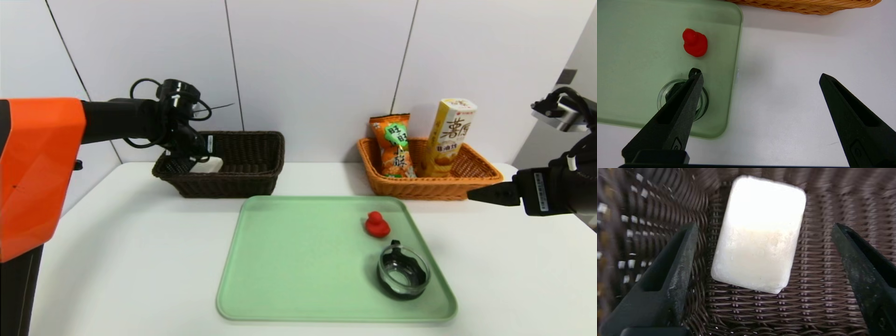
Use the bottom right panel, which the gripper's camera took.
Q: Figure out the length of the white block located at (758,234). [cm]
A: roughly 8.6 cm
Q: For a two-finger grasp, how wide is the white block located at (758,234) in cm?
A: roughly 6.0 cm
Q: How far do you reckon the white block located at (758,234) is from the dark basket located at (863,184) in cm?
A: roughly 10.9 cm
